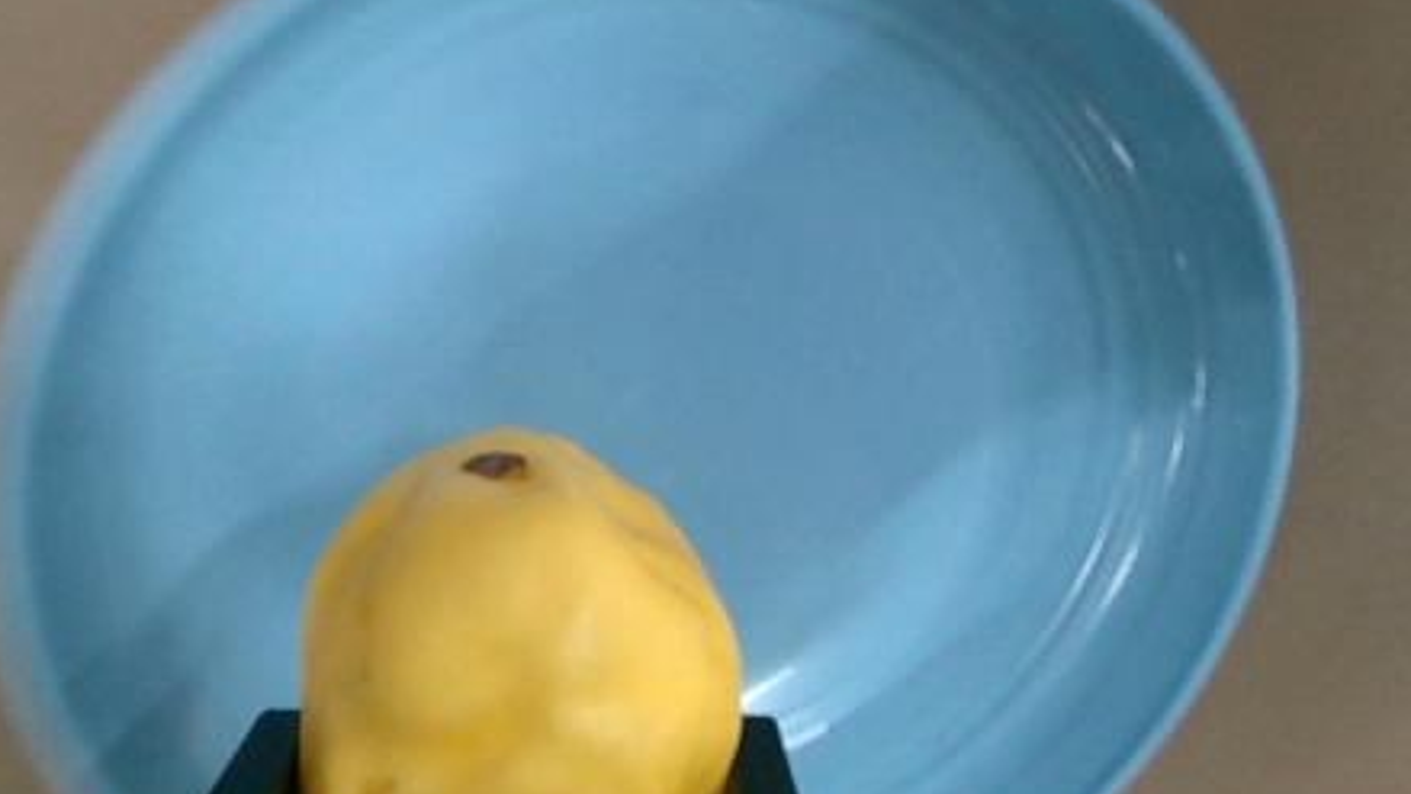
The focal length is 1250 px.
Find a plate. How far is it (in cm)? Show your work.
Position in the image: (760, 162)
Endpoints: (9, 296), (1293, 411)
Apparent size = sqrt((1293 - 9)^2 + (411 - 296)^2) = 1289 px
True size ≈ 20.3 cm
Distance from the camera = focal length * true size / apparent size = 1250 * 20.3 / 1289 = 19.7 cm
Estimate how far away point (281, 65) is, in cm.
17.3
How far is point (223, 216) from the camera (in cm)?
18.0
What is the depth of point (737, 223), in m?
0.197
